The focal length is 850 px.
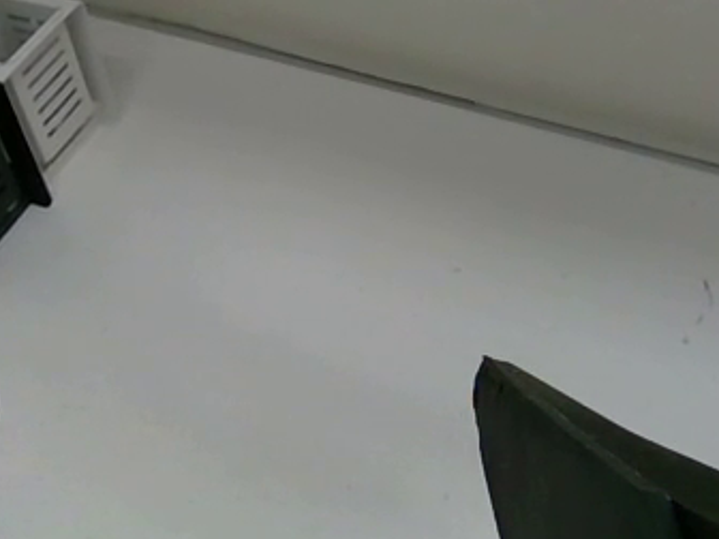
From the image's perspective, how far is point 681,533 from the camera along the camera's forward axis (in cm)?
8.1

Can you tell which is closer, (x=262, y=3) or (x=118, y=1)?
(x=262, y=3)

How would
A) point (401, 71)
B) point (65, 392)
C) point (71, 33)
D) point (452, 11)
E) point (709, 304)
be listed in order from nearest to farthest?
point (65, 392)
point (709, 304)
point (71, 33)
point (452, 11)
point (401, 71)

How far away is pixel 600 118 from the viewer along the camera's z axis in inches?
29.00

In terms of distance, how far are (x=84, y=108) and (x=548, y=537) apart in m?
0.683

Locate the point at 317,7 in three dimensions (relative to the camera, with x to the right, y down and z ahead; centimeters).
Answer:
(-4.0, -24.1, 78.1)

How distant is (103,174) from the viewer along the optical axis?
28.04 inches

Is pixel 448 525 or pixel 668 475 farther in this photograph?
pixel 448 525

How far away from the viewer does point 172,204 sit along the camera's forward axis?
2.256ft

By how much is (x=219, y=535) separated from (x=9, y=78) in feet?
1.186

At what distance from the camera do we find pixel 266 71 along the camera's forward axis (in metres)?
0.795

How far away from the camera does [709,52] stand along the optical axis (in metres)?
0.653

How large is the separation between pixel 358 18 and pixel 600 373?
385 millimetres

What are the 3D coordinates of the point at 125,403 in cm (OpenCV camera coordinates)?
(-16.2, 9.2, 56.8)

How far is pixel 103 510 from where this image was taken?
1.702 ft

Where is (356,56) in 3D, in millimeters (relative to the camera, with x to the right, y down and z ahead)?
(-5, -200, 802)

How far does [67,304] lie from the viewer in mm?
623

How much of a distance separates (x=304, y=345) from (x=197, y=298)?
0.303ft

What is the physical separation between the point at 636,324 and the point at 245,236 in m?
0.293

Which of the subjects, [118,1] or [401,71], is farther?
[118,1]

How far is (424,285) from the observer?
0.630 metres

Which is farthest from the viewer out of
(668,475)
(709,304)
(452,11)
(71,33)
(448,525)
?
(452,11)

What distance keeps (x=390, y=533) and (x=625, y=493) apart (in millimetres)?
440
